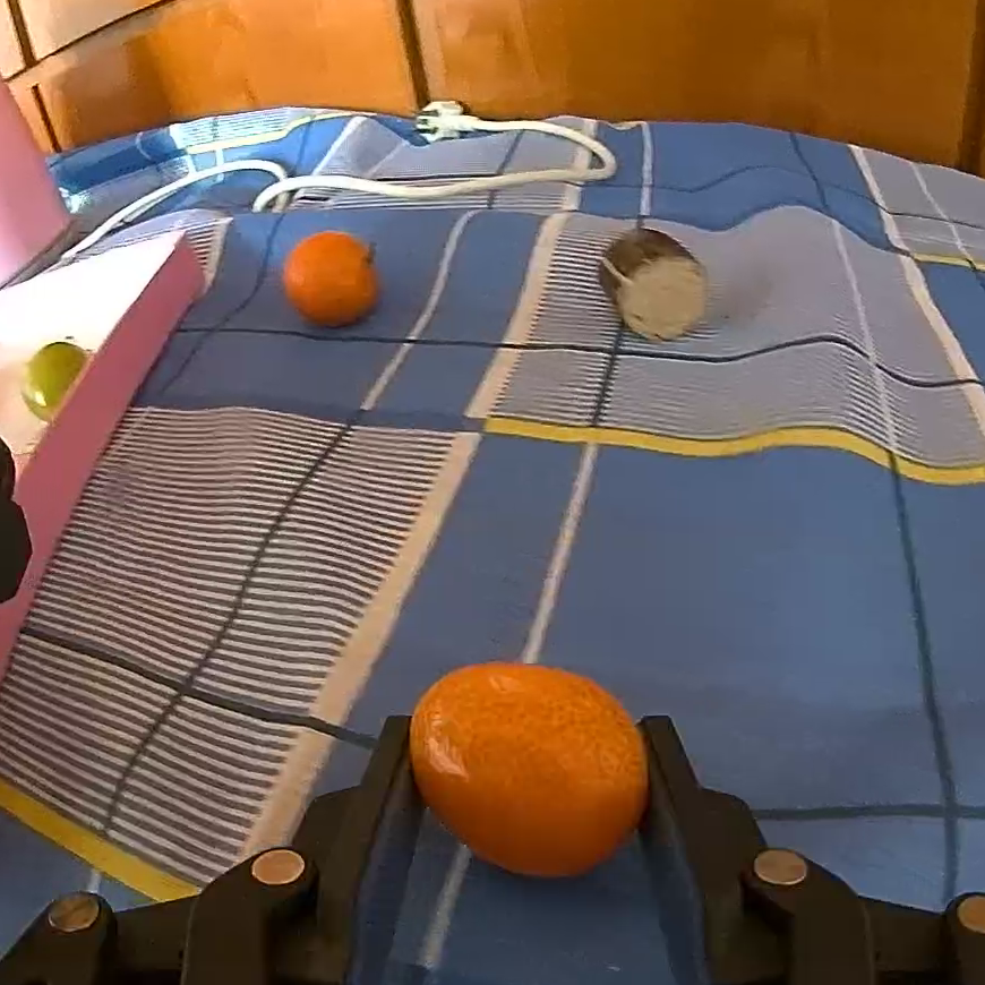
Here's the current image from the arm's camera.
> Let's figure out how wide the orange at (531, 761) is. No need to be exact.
Just about 4 centimeters.
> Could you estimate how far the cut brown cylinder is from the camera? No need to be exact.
The depth is 22 centimeters.
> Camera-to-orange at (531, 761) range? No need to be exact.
Depth: 10 centimeters.
